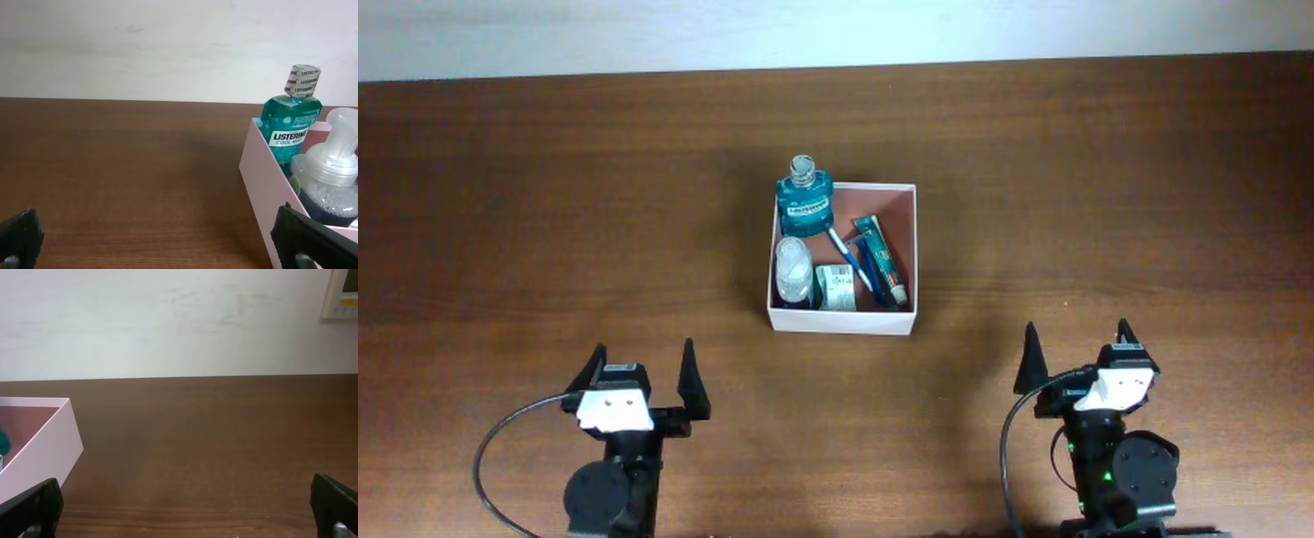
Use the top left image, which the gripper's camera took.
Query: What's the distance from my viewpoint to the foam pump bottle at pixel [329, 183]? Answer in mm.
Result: Roughly 227 millimetres.
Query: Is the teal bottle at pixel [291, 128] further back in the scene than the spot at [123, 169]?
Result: No.
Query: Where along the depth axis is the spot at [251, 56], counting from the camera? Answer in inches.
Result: Roughly 23.3 inches.
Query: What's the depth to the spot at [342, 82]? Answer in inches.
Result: Roughly 25.4 inches.
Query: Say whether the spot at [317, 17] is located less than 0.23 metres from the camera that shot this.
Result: No.
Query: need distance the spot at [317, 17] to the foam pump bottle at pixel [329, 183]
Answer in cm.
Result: Roughly 48.1 centimetres.
